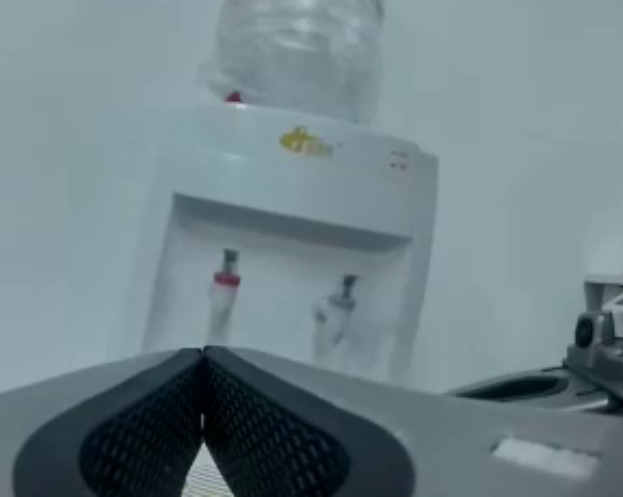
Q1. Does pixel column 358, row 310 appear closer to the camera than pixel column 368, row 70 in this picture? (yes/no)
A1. Yes

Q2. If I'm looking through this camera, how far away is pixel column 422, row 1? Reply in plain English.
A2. I'd say 68.5 centimetres.

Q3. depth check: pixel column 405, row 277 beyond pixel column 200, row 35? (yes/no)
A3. No

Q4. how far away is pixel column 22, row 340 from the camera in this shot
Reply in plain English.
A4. That's 46.4 centimetres.

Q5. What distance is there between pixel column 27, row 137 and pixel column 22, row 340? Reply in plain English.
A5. 41.4 centimetres or so.

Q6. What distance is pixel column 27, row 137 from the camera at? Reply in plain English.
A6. The depth is 45.3 centimetres.

